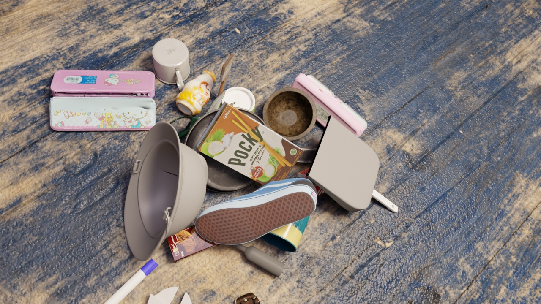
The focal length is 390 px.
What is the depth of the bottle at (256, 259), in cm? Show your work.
Edges: (234, 245), (282, 272)
Real size ≈ 11.1 cm
Size in the image = sqrt((282 - 234)^2 + (272 - 245)^2) = 55 px
Distance = focal length * real size / size in the image = 390 * 11.1 / 55 = 78.7 cm
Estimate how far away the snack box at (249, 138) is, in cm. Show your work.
Edges: (209, 125), (289, 172)
Real size ≈ 18.3 cm
Size in the image = sqrt((289 - 209)^2 + (172 - 125)^2) = 93 px
Distance = focal length * real size / size in the image = 390 * 18.3 / 93 = 76.7 cm
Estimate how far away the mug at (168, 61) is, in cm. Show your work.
Edges: (180, 40), (180, 91)
Real size ≈ 11.6 cm
Size in the image = 91 - 40 = 51 px
Distance = focal length * real size / size in the image = 390 * 11.6 / 51 = 88.7 cm
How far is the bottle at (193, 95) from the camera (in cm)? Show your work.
Edges: (211, 72), (182, 112)
Real size ≈ 11.3 cm
Size in the image = sqrt((211 - 182)^2 + (112 - 72)^2) = 49 px
Distance = focal length * real size / size in the image = 390 * 11.3 / 49 = 89.9 cm
